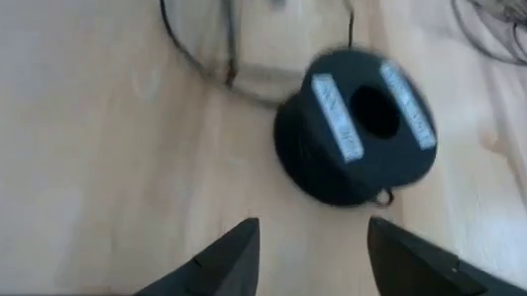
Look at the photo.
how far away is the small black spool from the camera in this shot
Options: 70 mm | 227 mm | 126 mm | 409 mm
126 mm
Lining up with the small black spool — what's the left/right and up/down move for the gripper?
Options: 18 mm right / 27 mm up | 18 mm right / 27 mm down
18 mm right / 27 mm up
